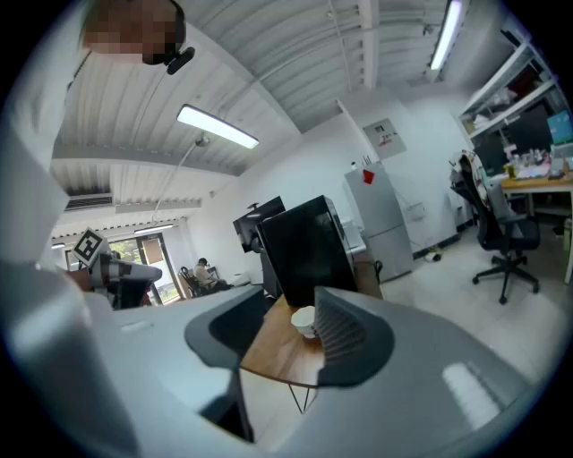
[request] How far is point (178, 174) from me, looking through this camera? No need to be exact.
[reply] roughly 2.2 metres
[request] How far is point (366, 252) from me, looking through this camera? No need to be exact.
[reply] roughly 1.0 metres
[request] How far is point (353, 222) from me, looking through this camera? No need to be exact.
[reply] roughly 1.1 metres
